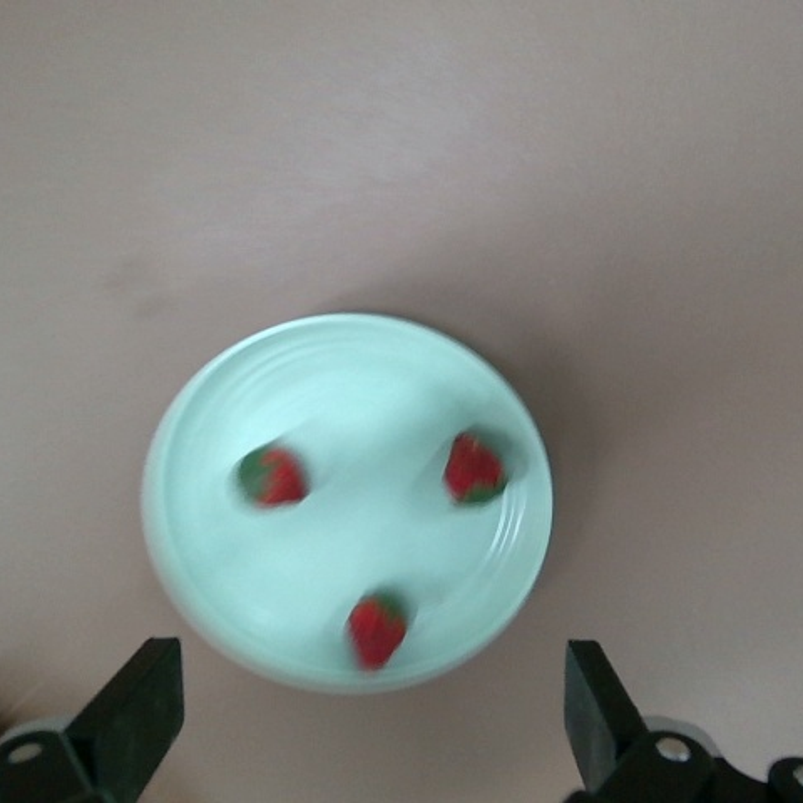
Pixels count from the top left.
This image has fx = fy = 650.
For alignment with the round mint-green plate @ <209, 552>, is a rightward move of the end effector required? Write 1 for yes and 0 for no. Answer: 0
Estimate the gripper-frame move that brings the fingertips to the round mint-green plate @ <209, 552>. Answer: left 97 mm, down 27 mm, forward 169 mm
